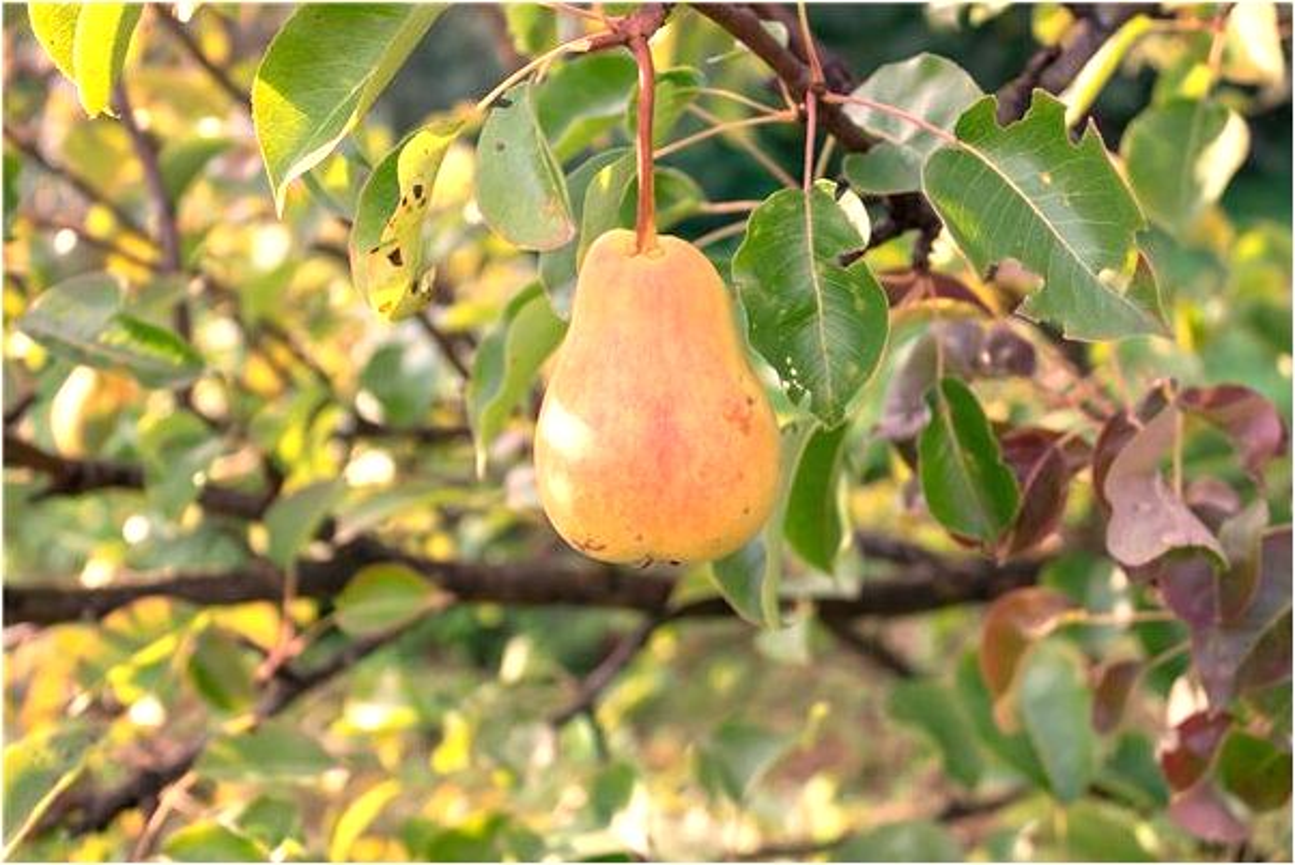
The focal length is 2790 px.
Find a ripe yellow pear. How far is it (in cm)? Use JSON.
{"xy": [652, 414], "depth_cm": 69.9}
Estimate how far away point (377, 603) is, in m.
1.17
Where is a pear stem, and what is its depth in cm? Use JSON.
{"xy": [646, 147], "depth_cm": 70.5}
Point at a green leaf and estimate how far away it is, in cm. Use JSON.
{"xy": [1044, 216], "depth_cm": 76.3}
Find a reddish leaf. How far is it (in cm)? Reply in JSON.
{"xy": [1250, 631], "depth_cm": 89.4}
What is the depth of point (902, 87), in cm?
83.9
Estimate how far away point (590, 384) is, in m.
0.71
